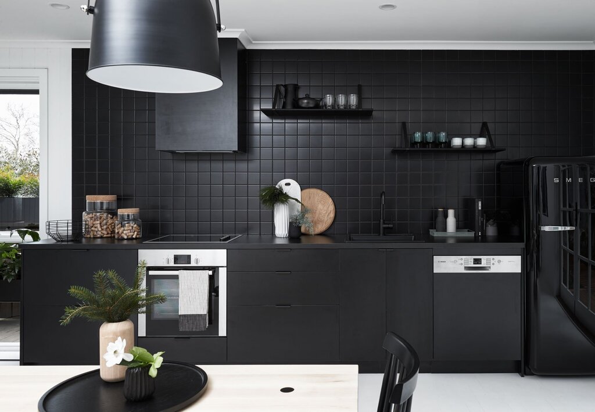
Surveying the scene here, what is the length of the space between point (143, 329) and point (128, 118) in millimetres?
1781

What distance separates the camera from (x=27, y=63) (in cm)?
400

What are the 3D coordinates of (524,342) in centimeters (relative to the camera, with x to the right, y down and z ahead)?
(163, 98, 340)

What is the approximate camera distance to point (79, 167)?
4.04m

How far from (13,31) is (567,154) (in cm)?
464

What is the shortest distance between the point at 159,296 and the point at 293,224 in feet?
7.09

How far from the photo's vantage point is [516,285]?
3393 millimetres

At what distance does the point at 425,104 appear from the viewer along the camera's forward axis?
13.3ft

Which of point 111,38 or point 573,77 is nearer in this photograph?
point 111,38

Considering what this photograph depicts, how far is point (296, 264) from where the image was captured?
343 centimetres

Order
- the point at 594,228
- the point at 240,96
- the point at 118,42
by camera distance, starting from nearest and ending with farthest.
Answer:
the point at 118,42 < the point at 594,228 < the point at 240,96

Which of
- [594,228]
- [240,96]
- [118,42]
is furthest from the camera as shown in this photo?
[240,96]

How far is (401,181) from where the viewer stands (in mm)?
4059

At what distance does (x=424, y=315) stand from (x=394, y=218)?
37.1 inches

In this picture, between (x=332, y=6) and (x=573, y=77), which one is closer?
(x=332, y=6)

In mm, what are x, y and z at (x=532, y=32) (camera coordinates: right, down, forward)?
(1848, -1366, 3736)

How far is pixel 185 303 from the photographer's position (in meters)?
3.35

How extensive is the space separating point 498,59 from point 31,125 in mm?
4061

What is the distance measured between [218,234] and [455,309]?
1985 millimetres

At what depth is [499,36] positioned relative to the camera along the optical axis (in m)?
3.84

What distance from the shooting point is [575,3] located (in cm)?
318

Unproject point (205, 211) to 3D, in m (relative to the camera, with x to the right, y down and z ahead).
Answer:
(-0.79, 0.05, 4.07)
